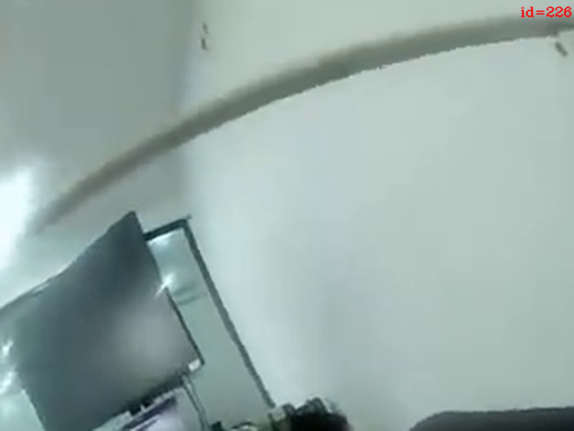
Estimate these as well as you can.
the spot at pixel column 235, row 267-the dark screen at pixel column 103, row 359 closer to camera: dark screen at pixel column 103, row 359
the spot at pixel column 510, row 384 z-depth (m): 0.6
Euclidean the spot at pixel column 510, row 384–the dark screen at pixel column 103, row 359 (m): 0.9
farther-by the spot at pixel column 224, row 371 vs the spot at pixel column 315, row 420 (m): 1.3
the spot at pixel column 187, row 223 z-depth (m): 3.1
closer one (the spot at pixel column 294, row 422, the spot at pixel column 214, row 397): spot at pixel column 294, row 422
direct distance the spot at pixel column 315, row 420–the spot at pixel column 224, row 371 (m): 1.5
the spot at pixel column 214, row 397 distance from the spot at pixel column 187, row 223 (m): 1.3
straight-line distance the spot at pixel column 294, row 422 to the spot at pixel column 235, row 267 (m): 1.0
